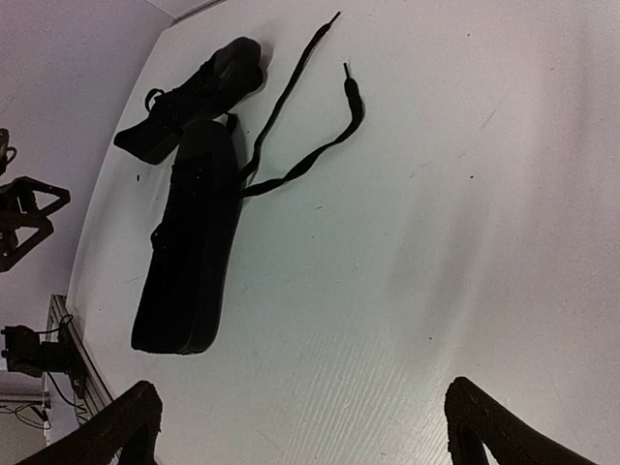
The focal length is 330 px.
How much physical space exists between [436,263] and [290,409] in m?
0.163

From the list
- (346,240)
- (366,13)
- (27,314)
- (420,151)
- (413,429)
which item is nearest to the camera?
(413,429)

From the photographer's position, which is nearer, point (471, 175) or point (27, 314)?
point (471, 175)

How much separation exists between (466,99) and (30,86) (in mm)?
783

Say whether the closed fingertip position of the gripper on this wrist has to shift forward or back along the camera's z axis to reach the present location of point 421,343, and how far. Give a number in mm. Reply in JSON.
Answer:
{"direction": "forward", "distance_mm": 107}

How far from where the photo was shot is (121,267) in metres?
0.477

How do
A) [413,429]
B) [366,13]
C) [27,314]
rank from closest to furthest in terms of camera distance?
[413,429] → [366,13] → [27,314]

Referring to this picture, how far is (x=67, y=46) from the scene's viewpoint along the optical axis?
52.9 cm

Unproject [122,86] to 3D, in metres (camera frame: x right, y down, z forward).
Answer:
(-0.428, -0.348, 0.663)

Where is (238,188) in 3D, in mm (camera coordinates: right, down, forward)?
(-64, -45, 330)

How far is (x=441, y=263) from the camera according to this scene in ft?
0.675

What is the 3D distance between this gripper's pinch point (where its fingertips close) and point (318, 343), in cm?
15.6

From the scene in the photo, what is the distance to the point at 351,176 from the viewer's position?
26.1 centimetres

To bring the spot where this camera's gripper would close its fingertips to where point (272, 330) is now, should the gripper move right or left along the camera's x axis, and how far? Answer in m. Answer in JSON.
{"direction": "left", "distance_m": 0.028}

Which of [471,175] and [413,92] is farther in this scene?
[413,92]

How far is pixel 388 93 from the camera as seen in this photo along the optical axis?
0.840 feet

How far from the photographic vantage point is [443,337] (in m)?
0.194

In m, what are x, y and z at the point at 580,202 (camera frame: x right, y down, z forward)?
(0.171, -0.019, 0.156)

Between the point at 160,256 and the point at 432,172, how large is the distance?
263mm

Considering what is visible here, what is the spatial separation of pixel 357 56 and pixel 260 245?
201 mm

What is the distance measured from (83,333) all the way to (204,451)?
1.386ft

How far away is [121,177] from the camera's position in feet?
1.813

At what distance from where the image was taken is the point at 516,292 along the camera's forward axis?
0.566 feet

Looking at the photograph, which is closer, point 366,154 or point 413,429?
point 413,429

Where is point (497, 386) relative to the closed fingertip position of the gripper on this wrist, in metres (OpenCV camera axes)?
(0.116, 0.042, 0.071)

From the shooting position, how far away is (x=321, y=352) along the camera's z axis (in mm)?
243

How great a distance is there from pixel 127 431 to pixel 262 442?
8.89 inches
